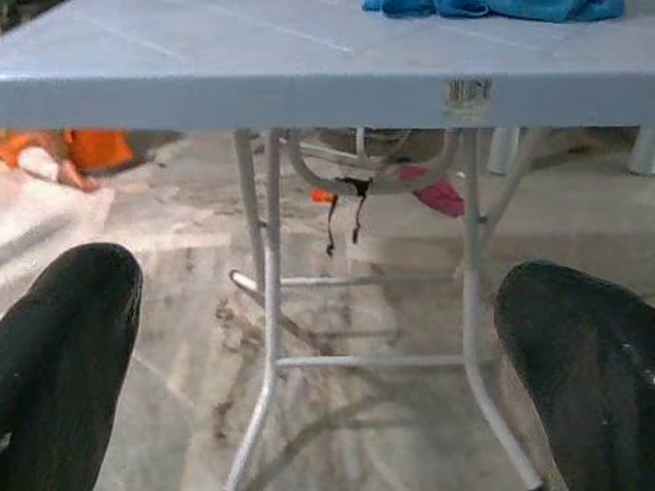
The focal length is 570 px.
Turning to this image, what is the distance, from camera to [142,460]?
985 mm

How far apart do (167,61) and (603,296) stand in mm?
404

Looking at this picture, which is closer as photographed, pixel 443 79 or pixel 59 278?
pixel 59 278

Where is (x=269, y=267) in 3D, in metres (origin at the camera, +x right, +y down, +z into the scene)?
(-0.095, 0.036, 0.947)

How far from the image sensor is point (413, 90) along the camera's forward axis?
0.412 meters

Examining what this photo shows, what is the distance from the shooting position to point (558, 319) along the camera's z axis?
8.7 centimetres

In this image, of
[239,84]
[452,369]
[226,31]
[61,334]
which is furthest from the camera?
[452,369]

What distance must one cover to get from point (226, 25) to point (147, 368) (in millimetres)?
833

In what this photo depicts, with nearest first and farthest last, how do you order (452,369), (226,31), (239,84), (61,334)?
(61,334) → (239,84) → (226,31) → (452,369)

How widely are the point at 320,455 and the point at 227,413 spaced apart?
19.5 cm

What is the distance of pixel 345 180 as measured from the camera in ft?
3.091

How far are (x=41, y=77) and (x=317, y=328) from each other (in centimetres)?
92.8

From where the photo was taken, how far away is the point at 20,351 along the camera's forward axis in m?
0.064

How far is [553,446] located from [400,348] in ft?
3.759

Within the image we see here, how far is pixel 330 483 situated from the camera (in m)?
0.964

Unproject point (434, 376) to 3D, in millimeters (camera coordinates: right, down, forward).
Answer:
(212, 261, 1161)

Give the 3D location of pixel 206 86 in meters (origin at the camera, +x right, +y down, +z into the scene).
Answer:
(-0.086, -0.114, 0.406)

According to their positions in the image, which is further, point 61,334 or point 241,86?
point 241,86

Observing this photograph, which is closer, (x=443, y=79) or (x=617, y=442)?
(x=617, y=442)

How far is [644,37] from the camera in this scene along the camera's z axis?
0.489 m

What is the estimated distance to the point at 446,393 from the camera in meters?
1.124

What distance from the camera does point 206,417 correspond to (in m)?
1.064

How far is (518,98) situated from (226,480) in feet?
2.633
